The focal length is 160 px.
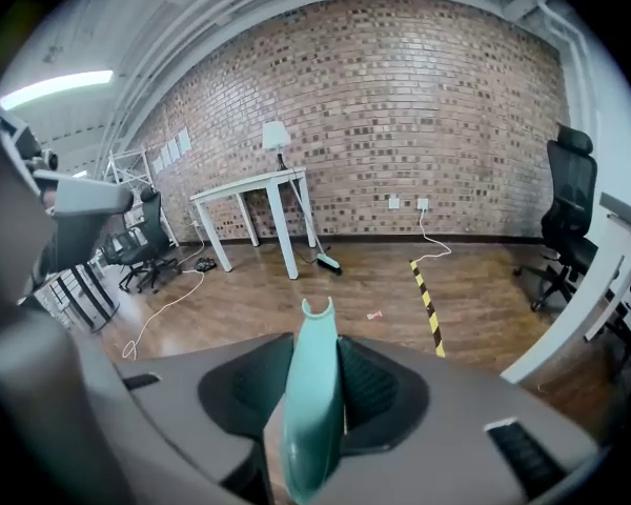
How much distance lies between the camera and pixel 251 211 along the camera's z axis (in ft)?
5.31

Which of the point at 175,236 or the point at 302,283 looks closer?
the point at 302,283

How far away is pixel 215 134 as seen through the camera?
4.099ft

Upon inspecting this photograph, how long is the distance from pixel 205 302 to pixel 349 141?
5.424 ft

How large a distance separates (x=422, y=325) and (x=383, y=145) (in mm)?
1228

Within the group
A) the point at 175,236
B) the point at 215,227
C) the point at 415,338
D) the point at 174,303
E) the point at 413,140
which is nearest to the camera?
the point at 415,338

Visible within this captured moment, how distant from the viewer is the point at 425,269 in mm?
988

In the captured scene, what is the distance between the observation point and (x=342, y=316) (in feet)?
2.66

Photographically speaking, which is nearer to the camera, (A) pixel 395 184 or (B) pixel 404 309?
(B) pixel 404 309

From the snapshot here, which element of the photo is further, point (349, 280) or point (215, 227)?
point (215, 227)

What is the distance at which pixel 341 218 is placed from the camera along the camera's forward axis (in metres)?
1.41

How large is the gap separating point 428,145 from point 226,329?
1867 mm

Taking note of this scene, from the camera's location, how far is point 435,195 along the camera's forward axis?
41.98 inches

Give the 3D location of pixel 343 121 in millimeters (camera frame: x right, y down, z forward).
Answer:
(208, -996, 993)

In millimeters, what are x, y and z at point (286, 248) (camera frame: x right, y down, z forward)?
(-193, -25, 1047)

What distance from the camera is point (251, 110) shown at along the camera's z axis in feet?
3.52

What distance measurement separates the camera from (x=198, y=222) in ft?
6.37

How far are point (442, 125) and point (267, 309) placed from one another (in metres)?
1.79

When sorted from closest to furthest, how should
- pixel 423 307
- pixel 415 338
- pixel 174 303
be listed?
pixel 415 338, pixel 423 307, pixel 174 303

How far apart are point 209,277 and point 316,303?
1104mm

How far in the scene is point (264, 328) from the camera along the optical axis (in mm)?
804

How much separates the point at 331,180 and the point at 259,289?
1.04 m

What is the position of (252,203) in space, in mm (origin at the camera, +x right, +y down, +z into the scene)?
(-655, -511, 1561)
